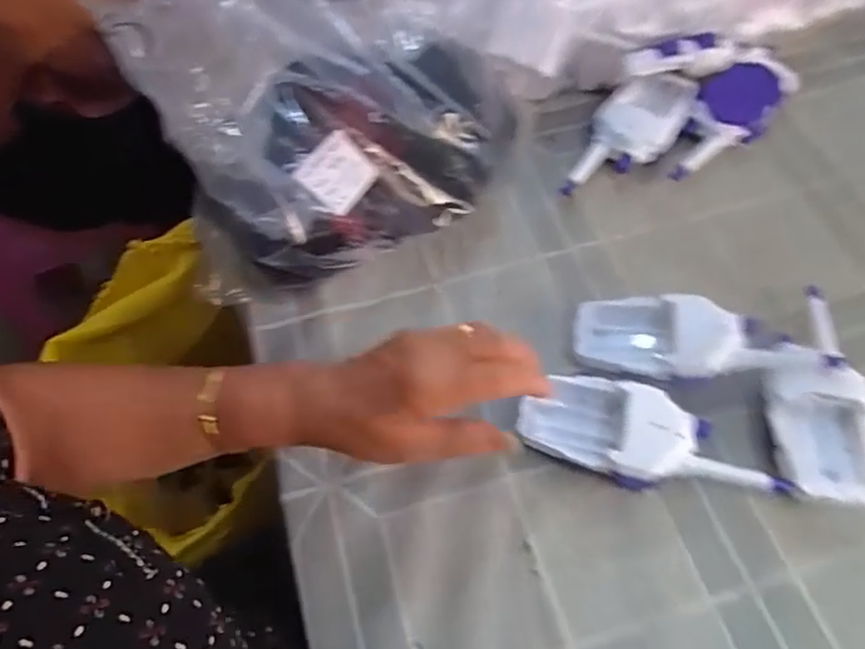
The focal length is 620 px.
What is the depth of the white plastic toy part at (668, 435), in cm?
41.9
